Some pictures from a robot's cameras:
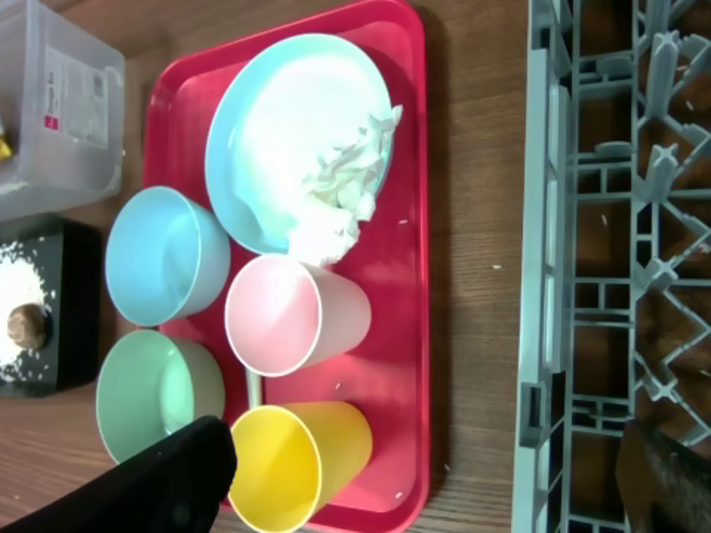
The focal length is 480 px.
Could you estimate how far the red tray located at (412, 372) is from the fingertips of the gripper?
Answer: About 0.258 m.
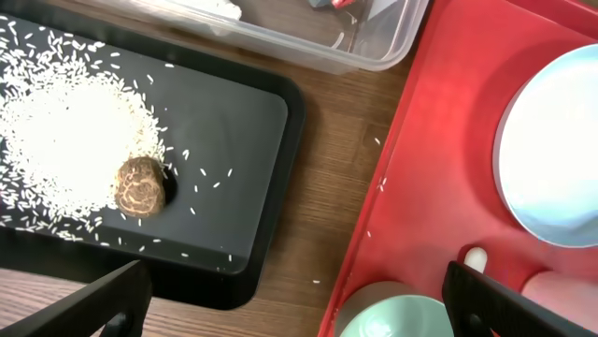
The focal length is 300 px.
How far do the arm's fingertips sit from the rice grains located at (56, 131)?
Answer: About 0.249 m.
